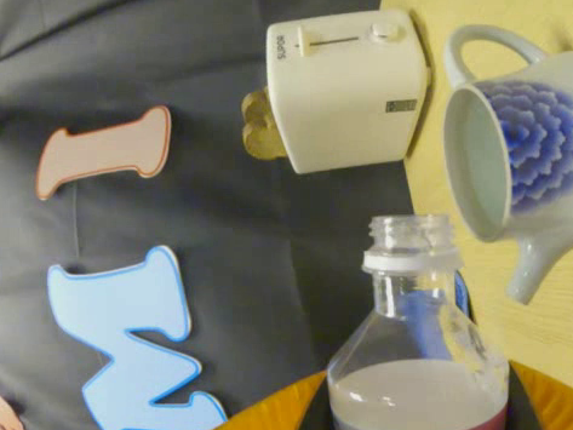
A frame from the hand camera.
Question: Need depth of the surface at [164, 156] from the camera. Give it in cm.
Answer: approximately 63.0 cm

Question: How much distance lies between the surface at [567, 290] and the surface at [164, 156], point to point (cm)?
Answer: approximately 60.9 cm

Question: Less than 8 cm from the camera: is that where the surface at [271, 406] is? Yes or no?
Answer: no

